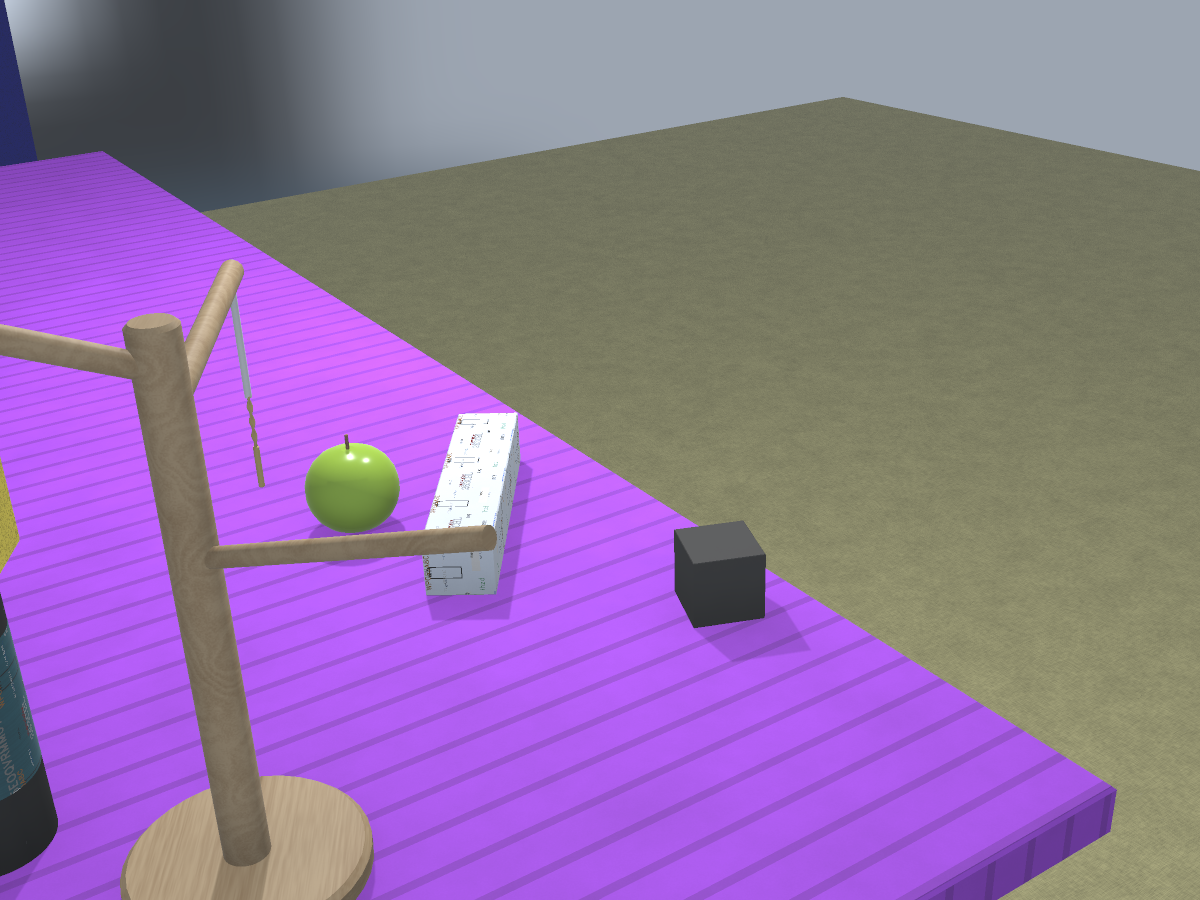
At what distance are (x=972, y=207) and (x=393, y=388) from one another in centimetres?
414.0

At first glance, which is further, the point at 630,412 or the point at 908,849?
the point at 630,412

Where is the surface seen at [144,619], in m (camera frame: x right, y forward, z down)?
(-0.279, 0.842, 0.104)

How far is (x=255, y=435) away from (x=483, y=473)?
0.745ft

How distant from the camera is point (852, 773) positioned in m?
0.687

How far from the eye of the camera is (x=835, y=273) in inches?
169.48

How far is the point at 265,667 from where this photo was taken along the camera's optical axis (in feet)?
2.591

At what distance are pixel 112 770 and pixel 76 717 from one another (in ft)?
0.192

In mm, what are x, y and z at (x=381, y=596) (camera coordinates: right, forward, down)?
(-136, 857, 91)

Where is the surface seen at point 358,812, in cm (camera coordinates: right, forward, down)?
(-11.4, 65.1, 17.2)

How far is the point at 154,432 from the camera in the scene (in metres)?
0.529

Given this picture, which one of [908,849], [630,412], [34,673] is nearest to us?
[908,849]

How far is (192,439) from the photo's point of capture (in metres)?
0.537

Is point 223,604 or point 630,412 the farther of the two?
point 630,412

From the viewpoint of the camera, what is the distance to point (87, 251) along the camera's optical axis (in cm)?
156.8

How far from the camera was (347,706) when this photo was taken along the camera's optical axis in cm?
75.3

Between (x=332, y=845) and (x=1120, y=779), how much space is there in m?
1.730

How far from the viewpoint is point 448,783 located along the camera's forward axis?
69.0 cm

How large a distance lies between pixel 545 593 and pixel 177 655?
22.1cm

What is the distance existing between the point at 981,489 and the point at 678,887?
2.455m

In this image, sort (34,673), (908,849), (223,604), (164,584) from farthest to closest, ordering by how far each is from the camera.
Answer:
(164,584), (34,673), (908,849), (223,604)

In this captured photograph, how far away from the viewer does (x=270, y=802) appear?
25.98 inches

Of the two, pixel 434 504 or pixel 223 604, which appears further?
pixel 434 504
